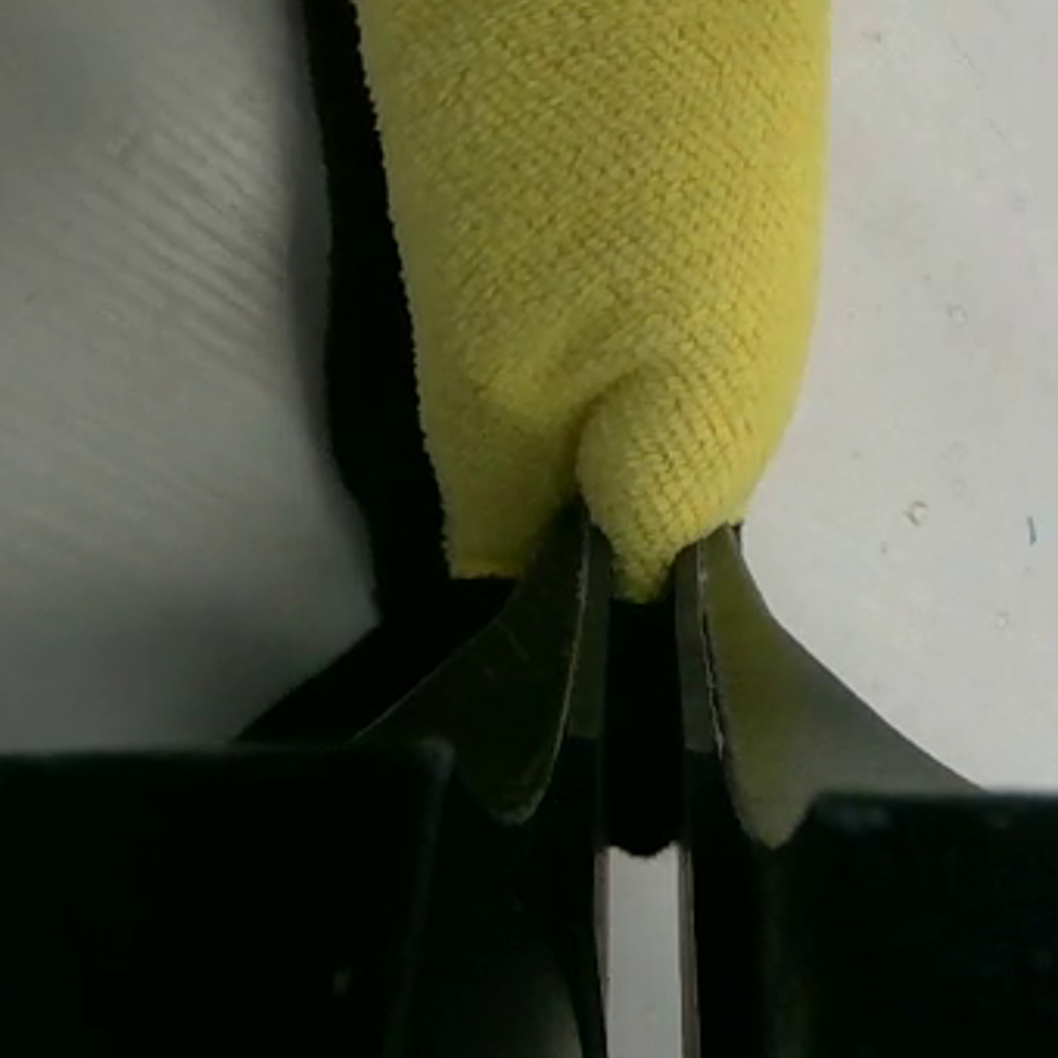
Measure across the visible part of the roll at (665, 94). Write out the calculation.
True span ≈ 5.0 cm
Opposite edges: (378, 127), (830, 76)
Span in the image = √((830 - 378)² + (127 - 76)²) = 455 px
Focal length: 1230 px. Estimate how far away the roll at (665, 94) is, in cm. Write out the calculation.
Depth = focal length · true span / span in the image = 1230 · 5.0 / 455 = 13.5 cm
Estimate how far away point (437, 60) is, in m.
0.127
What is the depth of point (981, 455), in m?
0.224
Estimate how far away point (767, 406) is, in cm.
13.2
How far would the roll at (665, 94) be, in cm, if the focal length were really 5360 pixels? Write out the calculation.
Depth = focal length · true span / span in the image = 5360 · 5.0 / 455 = 58.9 cm
